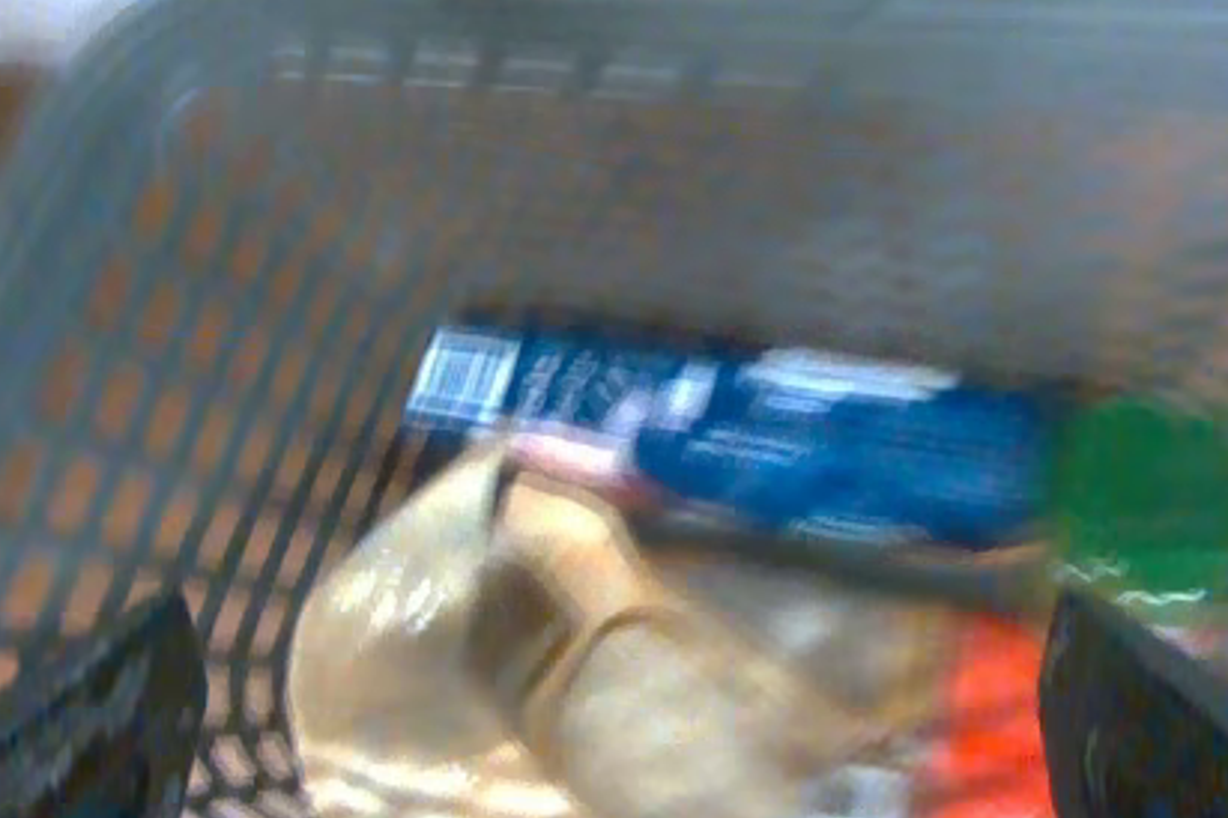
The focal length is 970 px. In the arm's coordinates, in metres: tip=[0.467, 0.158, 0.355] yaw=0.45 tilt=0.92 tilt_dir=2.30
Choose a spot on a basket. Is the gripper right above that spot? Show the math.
Basket: at (1193, 183)
Where the gripper would land: (911, 715)
Offset right in the image: about 0.097 m
Offset up in the image: about 0.120 m
Image right, in the arm's axes = (cos(yaw), sin(yaw)) = (cos(0.45), sin(0.45)) = (0.900, 0.435)
Image up, in the arm's axes = (-sin(yaw), cos(yaw)) = (-0.435, 0.900)
Move = offset right * image right + offset up * image up = 0.097 * (0.900, 0.435) + 0.120 * (-0.435, 0.900) = (0.035, 0.150) m
New position = tip + move = (0.467, 0.158) + (0.035, 0.150) = (0.502, 0.308) m
Length of the move = sqrt(0.035^2 + 0.150^2) = 0.154 m
Lined up (within 0.02 m)? 0.154 >= 0.02, so no
